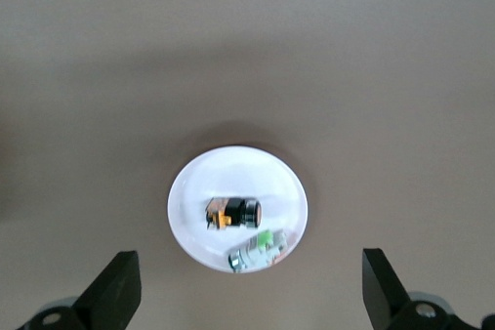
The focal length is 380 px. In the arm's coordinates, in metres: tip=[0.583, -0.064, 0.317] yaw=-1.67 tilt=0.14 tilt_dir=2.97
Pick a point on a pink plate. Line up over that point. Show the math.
Pink plate: pixel (196, 186)
Going straight down, the gripper lands at: (266, 100)
Gap right in the picture ~ -0.095 m
Gap up in the picture ~ -0.115 m
Picture right, in the arm's axes = (cos(yaw), sin(yaw)) = (cos(-1.67), sin(-1.67)) = (-0.099, -0.995)
Picture up, in the arm's axes = (-sin(yaw), cos(yaw)) = (0.995, -0.099)
Move = gap right * picture right + gap up * picture up = -0.095 * (-0.099, -0.995) + (-0.115) * (0.995, -0.099) = (-0.105, 0.106) m
Goal = tip + move = (0.583, -0.064) + (-0.105, 0.106) = (0.478, 0.042) m
Length of the move = sqrt((-0.105)**2 + 0.106**2) = 0.149 m
Lined up before the move (within 0.02 m)? 0.149 >= 0.02, so no
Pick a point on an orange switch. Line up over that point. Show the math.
Orange switch: pixel (232, 212)
Going straight down, the gripper lands at: (266, 100)
Gap right in the picture ~ -0.045 m
Gap up in the picture ~ -0.136 m
Picture right, in the arm's axes = (cos(yaw), sin(yaw)) = (cos(-1.67), sin(-1.67)) = (-0.099, -0.995)
Picture up, in the arm's axes = (-sin(yaw), cos(yaw)) = (0.995, -0.099)
Move = gap right * picture right + gap up * picture up = -0.045 * (-0.099, -0.995) + (-0.136) * (0.995, -0.099) = (-0.131, 0.058) m
Goal = tip + move = (0.583, -0.064) + (-0.131, 0.058) = (0.452, -0.006) m
Length of the move = sqrt((-0.131)**2 + 0.058**2) = 0.143 m
Lined up before the move (within 0.02 m)? 0.143 >= 0.02, so no
